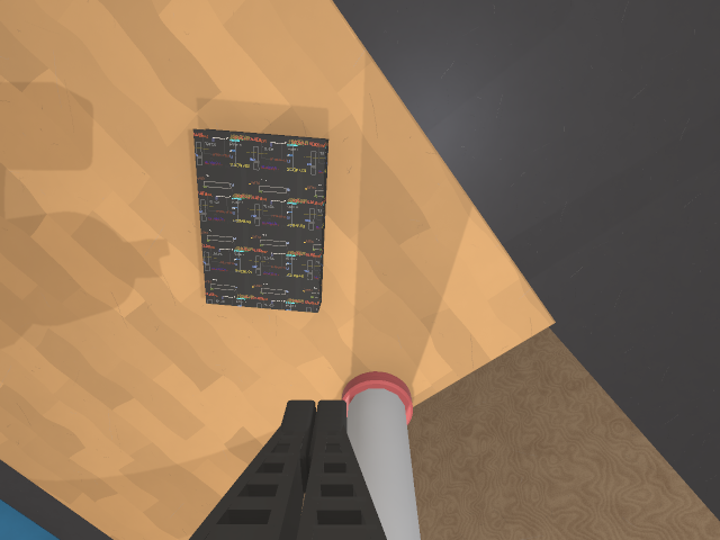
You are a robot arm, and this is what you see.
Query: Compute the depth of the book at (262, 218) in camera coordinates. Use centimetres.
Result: 37.5 centimetres
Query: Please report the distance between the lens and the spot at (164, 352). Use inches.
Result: 18.4 inches
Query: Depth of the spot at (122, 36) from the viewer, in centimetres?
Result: 34.8 centimetres
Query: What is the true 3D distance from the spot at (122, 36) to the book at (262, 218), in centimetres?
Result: 20.7 centimetres
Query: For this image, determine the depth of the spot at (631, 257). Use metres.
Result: 1.177 metres
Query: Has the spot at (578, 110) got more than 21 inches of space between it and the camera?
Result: yes
